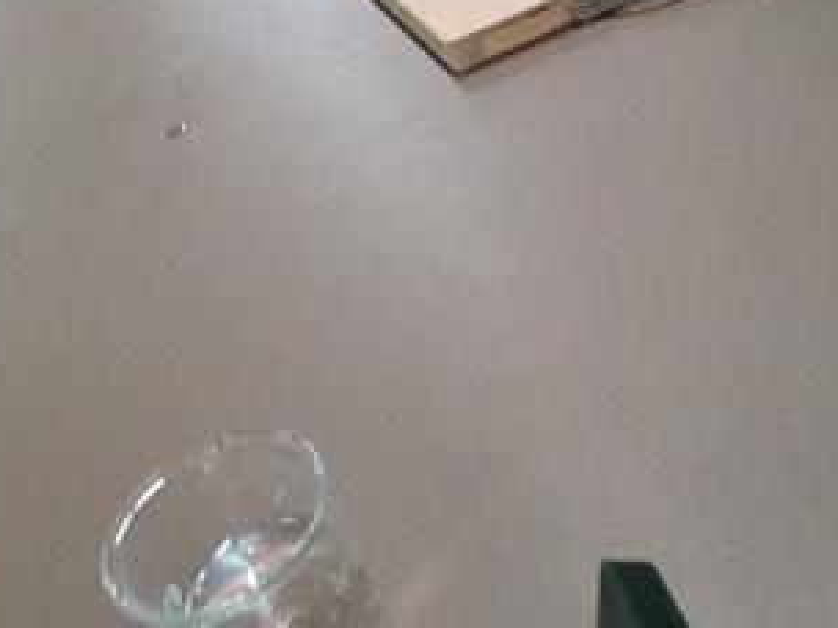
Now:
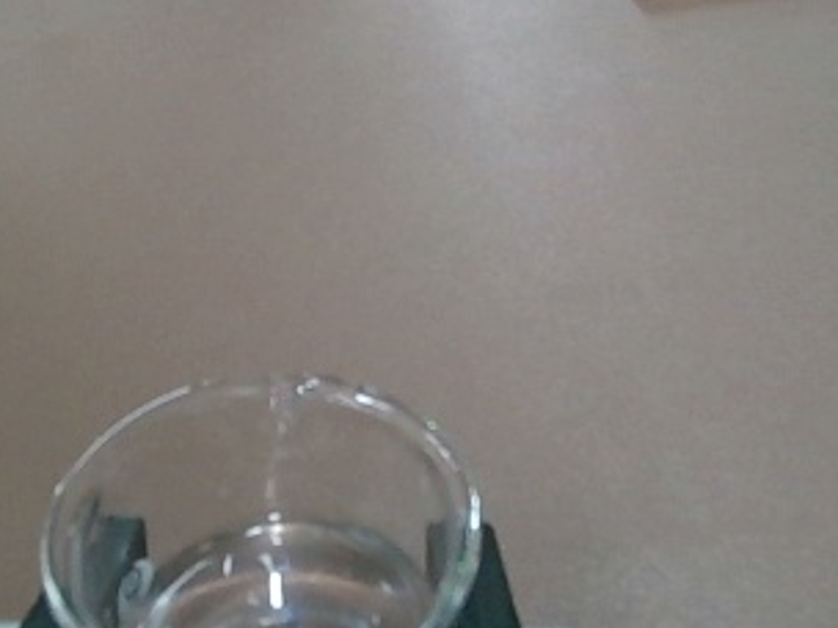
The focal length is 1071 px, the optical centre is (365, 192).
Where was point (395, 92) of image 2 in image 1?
[296, 202]
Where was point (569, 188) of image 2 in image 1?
[437, 240]
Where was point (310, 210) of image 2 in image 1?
[257, 307]
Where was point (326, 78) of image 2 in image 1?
[241, 205]
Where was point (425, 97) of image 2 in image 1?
[320, 200]
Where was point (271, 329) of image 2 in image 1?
[253, 396]
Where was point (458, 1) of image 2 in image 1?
[326, 117]
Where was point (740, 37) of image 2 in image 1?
[538, 94]
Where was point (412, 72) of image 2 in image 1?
[304, 184]
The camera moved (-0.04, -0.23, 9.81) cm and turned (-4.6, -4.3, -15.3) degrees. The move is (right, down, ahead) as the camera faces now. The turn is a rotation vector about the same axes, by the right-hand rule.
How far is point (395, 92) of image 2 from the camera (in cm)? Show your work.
Same point in image 1: (296, 202)
Lens distortion: small
Without the rotation = (296, 202) rotated by (4.6, 4.3, 15.3) degrees = (387, 109)
Parallax in y = 109 - 92 = 17 px
Pixels from centre = 109 - 192 = -83 px
Depth = (focal length * move down - pixels from centre * move ahead) / parallax = (1071 * (-0.23) - (-83) * 9.81) / 17 = (-246.33 - (-814.23)) / 17 = 567.9 / 17 = 33.4 cm
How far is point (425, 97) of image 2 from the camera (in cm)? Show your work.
Same point in image 1: (320, 200)
Lens distortion: small
Without the rotation = (320, 200) rotated by (4.6, 4.3, 15.3) degrees = (410, 113)
Parallax in y = 113 - 97 = 16 px
Pixels from centre = 113 - 192 = -79 px
Depth = (focal length * move down - pixels from centre * move ahead) / parallax = (1071 * (-0.23) - (-79) * 9.81) / 16 = (-246.33 - (-774.99)) / 16 = 528.66 / 16 = 33.0 cm
